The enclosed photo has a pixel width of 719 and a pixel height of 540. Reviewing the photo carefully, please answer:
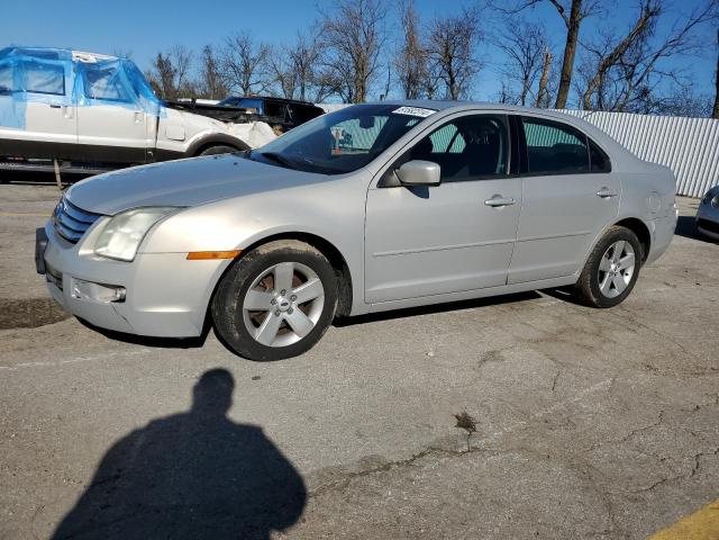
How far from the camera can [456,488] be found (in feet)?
8.02

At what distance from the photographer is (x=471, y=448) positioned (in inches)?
108

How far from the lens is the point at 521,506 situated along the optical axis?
2357 millimetres

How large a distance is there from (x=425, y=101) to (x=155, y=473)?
3.20 meters

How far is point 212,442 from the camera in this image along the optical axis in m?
2.63

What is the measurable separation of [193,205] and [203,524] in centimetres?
166

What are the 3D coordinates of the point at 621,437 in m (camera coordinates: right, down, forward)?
(1.31, 0.83, 2.95)

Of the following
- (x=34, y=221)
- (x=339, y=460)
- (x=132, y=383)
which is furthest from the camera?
(x=34, y=221)

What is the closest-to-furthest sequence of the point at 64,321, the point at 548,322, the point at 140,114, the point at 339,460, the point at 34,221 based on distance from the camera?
1. the point at 339,460
2. the point at 64,321
3. the point at 548,322
4. the point at 34,221
5. the point at 140,114

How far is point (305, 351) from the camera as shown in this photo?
11.7 ft

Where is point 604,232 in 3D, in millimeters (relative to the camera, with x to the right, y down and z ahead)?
(1944, -298, 4684)

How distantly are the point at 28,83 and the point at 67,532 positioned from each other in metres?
8.06

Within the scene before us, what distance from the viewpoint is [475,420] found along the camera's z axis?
3.01m

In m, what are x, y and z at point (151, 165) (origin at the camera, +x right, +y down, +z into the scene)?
(-1.43, -0.71, 4.06)

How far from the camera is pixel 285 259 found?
3342 mm

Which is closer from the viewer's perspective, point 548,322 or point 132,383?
point 132,383

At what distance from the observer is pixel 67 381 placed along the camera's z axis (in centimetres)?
308

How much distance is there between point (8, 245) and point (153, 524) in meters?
4.53

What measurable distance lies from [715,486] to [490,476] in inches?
39.4

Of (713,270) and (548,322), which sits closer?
(548,322)

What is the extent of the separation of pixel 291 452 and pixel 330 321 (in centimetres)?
115

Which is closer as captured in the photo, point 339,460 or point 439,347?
point 339,460

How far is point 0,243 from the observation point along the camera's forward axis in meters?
5.68
